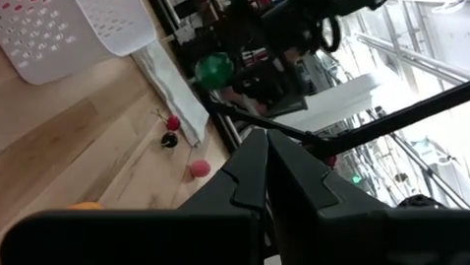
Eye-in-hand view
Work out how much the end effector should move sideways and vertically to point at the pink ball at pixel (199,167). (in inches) 3.2 inches to the left, then 9.6 inches down
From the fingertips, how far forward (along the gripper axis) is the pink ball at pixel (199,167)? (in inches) 13.9 inches
